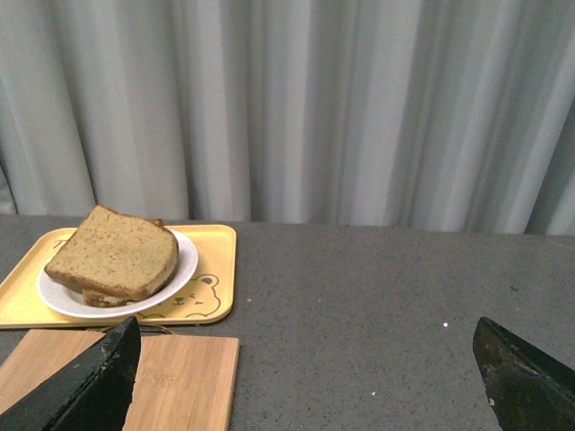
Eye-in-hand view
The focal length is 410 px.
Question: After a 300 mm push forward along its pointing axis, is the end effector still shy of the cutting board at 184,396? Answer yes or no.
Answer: No

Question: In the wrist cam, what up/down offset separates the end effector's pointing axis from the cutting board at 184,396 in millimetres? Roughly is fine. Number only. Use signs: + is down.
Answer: 249

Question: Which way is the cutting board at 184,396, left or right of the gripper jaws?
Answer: left

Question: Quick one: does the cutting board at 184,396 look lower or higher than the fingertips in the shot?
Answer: Lower

